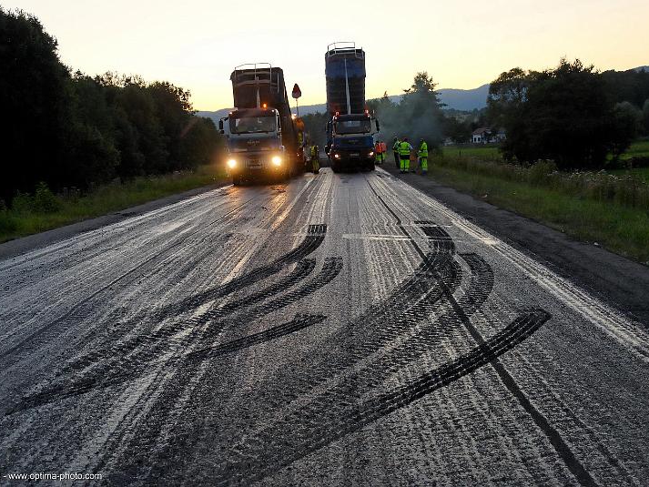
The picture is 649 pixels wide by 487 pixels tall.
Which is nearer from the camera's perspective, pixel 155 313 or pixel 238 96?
pixel 155 313

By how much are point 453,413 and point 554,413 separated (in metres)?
0.60

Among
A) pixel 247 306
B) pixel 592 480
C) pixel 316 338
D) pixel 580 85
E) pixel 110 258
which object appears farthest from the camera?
pixel 580 85

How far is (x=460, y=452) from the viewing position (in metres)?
3.22

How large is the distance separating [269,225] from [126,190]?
14.5 m

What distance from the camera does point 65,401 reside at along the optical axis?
13.0ft

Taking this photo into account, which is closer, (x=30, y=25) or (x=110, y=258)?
(x=110, y=258)

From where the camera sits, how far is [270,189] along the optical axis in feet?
76.2

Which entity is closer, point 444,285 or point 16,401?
point 16,401

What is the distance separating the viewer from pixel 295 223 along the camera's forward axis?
12.7 metres

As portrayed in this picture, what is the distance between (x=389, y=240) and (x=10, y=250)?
6.66 meters

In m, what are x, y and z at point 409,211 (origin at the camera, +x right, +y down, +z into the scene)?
(1.95, -0.73, 14.06)

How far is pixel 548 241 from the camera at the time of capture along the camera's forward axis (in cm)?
997

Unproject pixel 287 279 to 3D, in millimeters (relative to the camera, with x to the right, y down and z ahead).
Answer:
(-455, 433, 7442)

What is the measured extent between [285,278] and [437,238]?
3.58 m

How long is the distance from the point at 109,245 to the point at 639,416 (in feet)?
29.9

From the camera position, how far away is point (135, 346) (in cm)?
503

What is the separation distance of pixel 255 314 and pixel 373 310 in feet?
3.76

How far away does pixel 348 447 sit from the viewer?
3.29 meters

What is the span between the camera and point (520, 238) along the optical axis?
33.6ft

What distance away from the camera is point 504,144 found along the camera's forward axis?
59.1 meters

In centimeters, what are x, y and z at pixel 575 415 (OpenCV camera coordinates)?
(149, 102, 361)

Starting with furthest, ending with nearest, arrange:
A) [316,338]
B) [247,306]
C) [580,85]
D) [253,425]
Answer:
[580,85]
[247,306]
[316,338]
[253,425]
